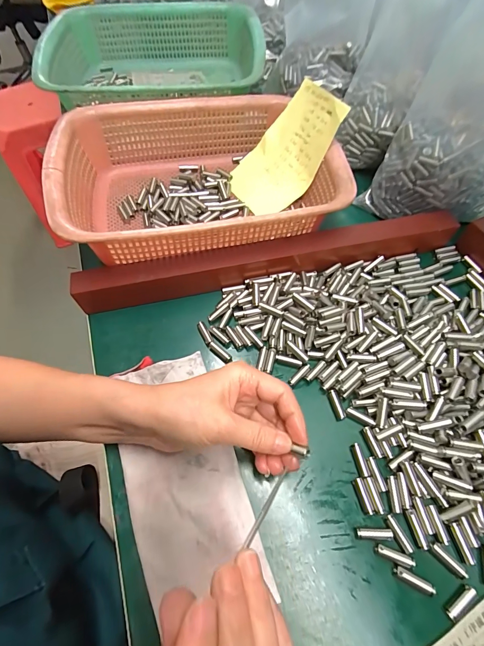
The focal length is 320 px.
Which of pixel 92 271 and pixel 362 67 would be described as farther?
pixel 362 67

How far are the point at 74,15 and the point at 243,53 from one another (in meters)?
0.26

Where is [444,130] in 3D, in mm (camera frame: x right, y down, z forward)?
(203, -192, 323)

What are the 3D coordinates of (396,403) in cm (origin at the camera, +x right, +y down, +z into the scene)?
(12.7, 6.6, 26.4)

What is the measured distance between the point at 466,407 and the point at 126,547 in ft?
0.93

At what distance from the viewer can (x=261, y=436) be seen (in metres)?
0.22

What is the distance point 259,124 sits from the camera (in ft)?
1.40

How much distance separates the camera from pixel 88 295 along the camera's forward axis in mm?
305

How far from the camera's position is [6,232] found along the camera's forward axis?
5.194 feet

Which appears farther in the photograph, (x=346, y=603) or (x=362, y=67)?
(x=362, y=67)

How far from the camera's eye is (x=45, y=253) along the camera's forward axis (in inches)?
61.88

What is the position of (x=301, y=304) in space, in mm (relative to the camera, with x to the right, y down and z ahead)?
(57, -18, 312)

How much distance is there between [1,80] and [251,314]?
2.46 metres

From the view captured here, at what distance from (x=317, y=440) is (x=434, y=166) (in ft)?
0.94

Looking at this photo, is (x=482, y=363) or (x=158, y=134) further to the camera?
(x=158, y=134)

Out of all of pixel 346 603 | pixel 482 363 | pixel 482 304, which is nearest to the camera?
pixel 346 603

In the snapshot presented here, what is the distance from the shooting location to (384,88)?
0.39 meters

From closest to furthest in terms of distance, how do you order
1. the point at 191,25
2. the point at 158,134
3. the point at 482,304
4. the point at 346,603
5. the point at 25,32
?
the point at 346,603 < the point at 482,304 < the point at 158,134 < the point at 191,25 < the point at 25,32

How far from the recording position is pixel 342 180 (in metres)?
0.33

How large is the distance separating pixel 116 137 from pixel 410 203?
357 mm

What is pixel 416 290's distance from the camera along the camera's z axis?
33.5 centimetres

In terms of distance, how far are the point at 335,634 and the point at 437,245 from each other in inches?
14.24

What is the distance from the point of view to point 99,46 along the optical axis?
51.5 cm
